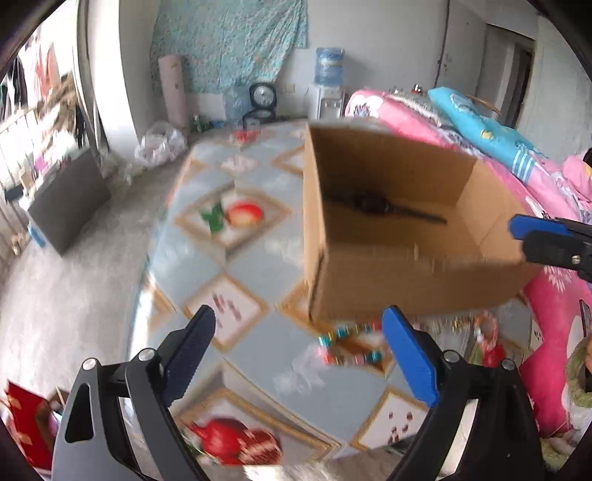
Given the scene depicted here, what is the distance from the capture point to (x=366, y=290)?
0.512ft

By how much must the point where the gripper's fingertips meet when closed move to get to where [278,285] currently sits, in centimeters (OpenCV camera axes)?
(-1.8, 0.4, 10.7)

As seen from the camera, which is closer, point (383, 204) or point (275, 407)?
point (275, 407)

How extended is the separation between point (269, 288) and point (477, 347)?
0.259 metres

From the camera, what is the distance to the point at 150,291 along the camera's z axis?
0.724 ft

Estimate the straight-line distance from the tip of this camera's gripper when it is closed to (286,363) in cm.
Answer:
8.8

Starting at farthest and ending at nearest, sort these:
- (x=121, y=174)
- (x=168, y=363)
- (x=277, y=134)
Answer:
1. (x=121, y=174)
2. (x=277, y=134)
3. (x=168, y=363)

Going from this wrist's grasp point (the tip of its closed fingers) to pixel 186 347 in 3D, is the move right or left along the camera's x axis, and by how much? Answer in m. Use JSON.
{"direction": "left", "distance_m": 0.043}

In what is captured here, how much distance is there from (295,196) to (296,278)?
0.473 feet

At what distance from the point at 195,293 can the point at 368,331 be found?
0.603ft

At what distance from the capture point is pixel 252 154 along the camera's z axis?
1.379ft

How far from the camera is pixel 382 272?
0.451ft

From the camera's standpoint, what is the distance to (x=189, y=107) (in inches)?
62.53

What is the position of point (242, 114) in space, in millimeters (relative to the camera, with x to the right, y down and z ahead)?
(-448, -1124, 1628)

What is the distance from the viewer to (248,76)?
1.532 meters

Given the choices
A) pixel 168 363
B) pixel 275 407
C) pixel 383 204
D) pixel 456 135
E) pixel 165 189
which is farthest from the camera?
pixel 165 189

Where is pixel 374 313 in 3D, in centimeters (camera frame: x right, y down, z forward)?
(7.1, 5.8, 19.1)

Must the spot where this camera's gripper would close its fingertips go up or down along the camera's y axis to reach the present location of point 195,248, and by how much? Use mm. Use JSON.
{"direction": "up", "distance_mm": 36}

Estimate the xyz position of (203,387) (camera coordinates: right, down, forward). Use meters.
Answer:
(-0.082, 0.123, 0.163)

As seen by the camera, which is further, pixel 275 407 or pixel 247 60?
pixel 247 60

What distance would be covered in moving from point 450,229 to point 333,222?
0.651 ft

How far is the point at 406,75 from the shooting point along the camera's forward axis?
1660 millimetres

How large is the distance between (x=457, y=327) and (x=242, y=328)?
240 mm

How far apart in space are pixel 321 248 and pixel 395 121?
0.722 metres

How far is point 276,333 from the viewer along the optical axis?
0.204 m

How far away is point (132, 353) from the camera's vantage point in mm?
172

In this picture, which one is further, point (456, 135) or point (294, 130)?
point (456, 135)
